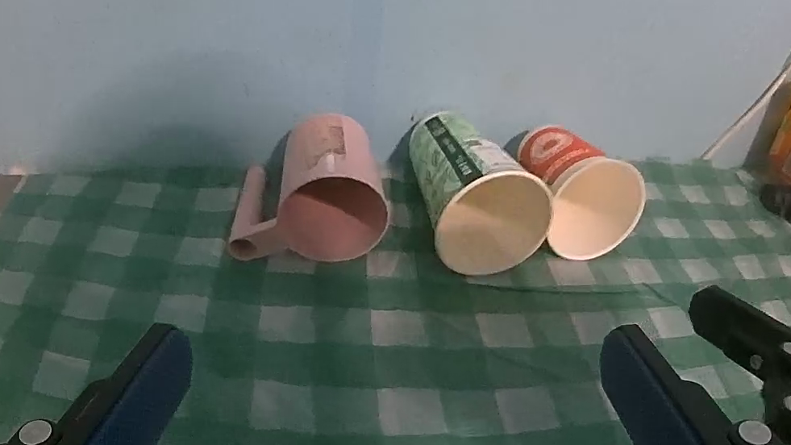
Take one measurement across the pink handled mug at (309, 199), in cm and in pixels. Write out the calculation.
Actual size: about 10.6 cm
Edge pixels: (308, 258), (311, 117)
Apparent size = sqrt((311 - 308)^2 + (258 - 117)^2) = 141 px
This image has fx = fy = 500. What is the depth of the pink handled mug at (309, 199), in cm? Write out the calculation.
Depth = focal length * actual size / apparent size = 500 * 10.6 / 141 = 37.6 cm
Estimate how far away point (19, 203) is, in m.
0.339
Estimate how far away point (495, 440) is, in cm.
24.7
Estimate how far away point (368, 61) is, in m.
0.394
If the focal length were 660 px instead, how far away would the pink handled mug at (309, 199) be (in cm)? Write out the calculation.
Depth = focal length * actual size / apparent size = 660 * 10.6 / 141 = 49.6 cm
